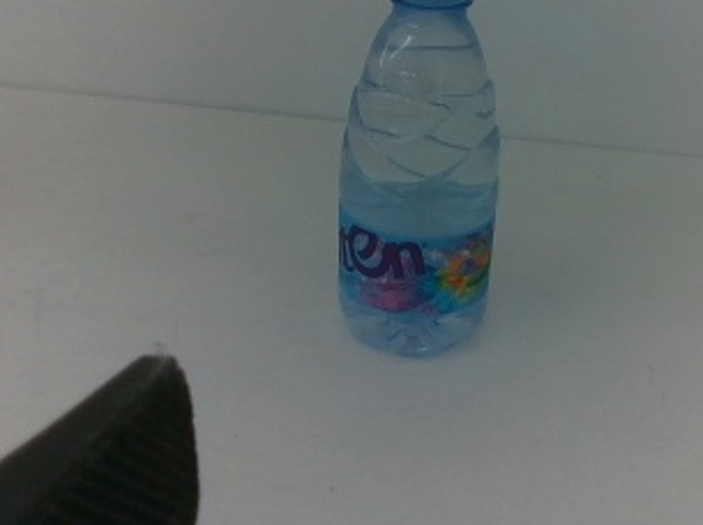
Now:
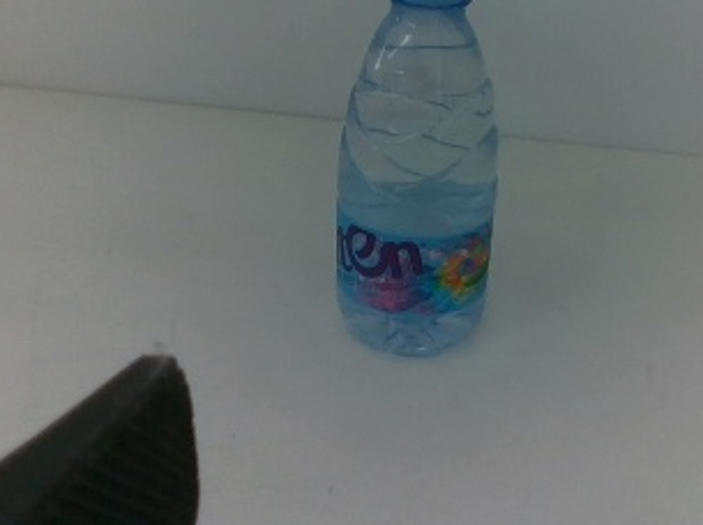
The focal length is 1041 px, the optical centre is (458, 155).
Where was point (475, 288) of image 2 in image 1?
[477, 289]
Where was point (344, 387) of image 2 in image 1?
[346, 388]
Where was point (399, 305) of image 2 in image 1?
[401, 305]
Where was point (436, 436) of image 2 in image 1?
[438, 436]
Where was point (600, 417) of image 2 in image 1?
[601, 418]
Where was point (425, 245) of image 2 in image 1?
[426, 245]
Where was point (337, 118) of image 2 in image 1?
[338, 118]
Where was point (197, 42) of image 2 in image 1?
[198, 43]
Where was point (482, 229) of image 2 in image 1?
[484, 229]
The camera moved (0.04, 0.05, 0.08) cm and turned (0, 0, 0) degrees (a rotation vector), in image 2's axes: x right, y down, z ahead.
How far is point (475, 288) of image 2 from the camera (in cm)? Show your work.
In image 1: (477, 289)
Lens distortion: small
Without the rotation = (477, 289) rotated by (0, 0, 0) degrees = (477, 289)
Shift in x = 477 - 475 = 2 px, too small to triangulate
Estimated depth: about 43.4 cm
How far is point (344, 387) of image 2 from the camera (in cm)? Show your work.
In image 1: (346, 388)
Lens distortion: small
Without the rotation = (346, 388) rotated by (0, 0, 0) degrees = (346, 388)
Shift in x = 346 - 344 = 2 px, too small to triangulate
Estimated depth: about 42.5 cm
